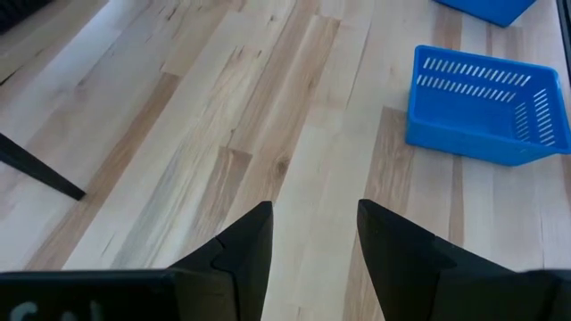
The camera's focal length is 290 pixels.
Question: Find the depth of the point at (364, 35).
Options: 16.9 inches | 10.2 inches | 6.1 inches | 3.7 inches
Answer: 16.9 inches

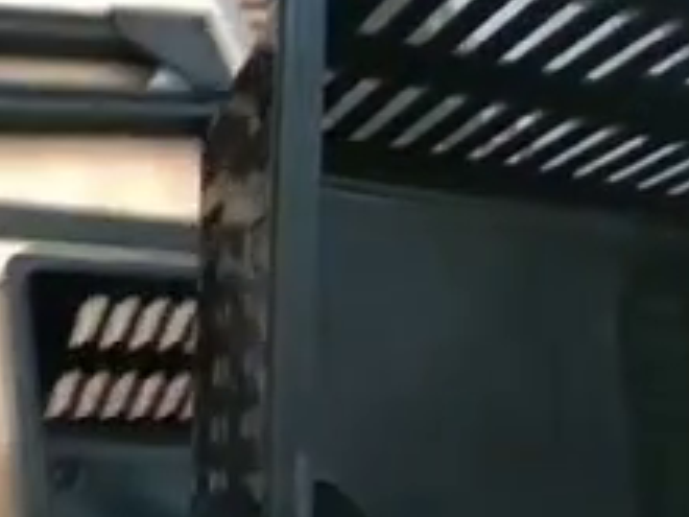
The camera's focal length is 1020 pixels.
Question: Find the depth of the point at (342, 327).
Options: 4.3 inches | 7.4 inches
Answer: 7.4 inches

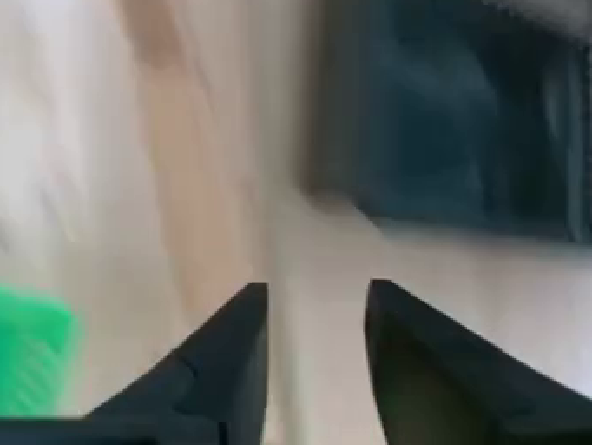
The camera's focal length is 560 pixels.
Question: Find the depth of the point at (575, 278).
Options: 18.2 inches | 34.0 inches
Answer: 18.2 inches

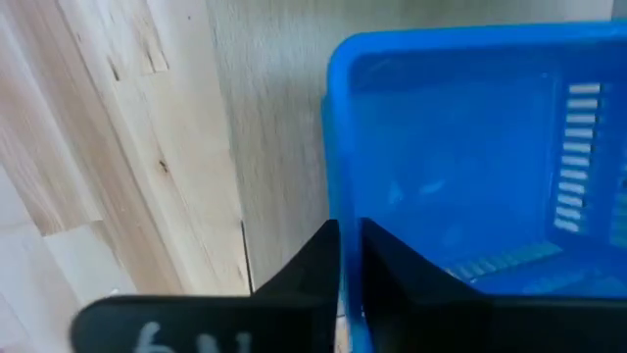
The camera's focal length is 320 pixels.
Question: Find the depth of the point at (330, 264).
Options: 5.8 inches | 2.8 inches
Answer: 2.8 inches

